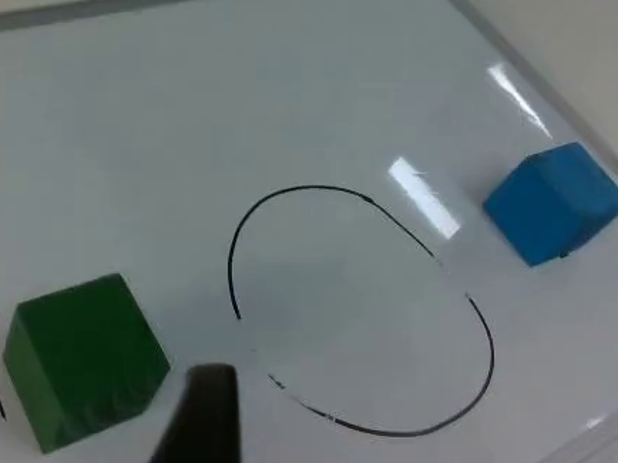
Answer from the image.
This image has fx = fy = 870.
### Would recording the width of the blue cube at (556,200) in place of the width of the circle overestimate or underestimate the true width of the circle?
underestimate

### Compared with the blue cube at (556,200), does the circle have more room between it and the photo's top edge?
yes

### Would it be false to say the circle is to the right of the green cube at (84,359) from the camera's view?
no

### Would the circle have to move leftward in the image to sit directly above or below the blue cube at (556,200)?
no

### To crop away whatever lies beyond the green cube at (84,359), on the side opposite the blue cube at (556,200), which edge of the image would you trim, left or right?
left

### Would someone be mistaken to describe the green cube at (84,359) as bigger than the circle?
yes

